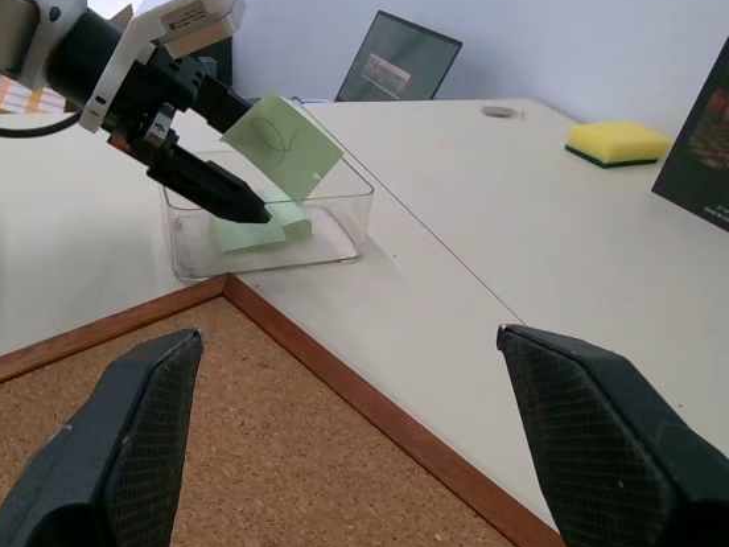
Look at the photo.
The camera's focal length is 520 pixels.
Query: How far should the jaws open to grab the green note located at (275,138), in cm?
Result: The green note located at (275,138) is roughly 4.5 cm across.
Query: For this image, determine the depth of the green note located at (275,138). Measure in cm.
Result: Seen from the camera, the green note located at (275,138) lies at a depth of 34.3 cm.
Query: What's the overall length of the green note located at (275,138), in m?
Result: Taking its longest dimension, the green note located at (275,138) measures about 0.065 m.
